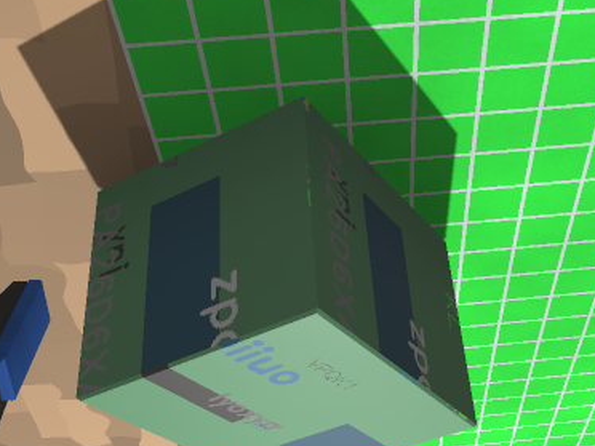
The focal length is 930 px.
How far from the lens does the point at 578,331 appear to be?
1.174ft

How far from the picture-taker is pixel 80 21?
21.7cm

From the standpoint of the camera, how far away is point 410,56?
0.230 meters

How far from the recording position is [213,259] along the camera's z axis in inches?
9.00

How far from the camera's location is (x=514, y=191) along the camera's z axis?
10.98 inches

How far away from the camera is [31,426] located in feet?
1.309

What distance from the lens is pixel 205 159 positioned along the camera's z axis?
24.9 centimetres

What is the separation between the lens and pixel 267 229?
0.223m

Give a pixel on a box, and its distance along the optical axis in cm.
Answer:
(272, 306), 21.1 cm
